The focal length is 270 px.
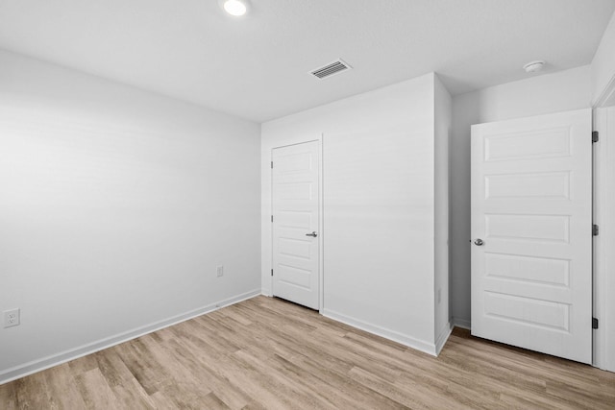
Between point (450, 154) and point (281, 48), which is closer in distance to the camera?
point (281, 48)

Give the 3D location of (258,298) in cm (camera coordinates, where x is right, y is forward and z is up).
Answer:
(-68, 382, -130)

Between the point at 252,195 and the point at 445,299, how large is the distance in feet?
8.72

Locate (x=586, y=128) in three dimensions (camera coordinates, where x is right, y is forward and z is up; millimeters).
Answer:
(2228, 2191, 614)

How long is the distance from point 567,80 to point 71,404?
4574mm

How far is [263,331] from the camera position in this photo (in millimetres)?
2824

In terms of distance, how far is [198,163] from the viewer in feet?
10.7

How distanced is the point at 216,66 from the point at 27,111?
1504mm

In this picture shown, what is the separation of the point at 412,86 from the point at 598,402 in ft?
8.76

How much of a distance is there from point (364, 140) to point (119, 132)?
2.42m

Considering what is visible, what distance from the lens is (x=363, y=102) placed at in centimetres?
289

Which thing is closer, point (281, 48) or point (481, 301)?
point (281, 48)

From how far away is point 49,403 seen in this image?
1.84 metres

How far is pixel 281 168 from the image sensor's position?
12.3 feet

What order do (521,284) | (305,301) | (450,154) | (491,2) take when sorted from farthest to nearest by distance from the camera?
(305,301), (450,154), (521,284), (491,2)

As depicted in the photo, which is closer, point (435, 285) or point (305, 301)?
point (435, 285)

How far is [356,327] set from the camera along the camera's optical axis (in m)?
2.91

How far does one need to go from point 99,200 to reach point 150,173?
1.71 feet

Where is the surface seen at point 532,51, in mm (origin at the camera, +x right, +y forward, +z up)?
(1710, 2084, 1167)

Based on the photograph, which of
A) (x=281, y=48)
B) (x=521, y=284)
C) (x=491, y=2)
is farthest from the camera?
(x=521, y=284)

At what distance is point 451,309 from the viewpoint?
9.68 ft

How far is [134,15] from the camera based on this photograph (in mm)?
1698

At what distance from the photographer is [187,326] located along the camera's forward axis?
295cm
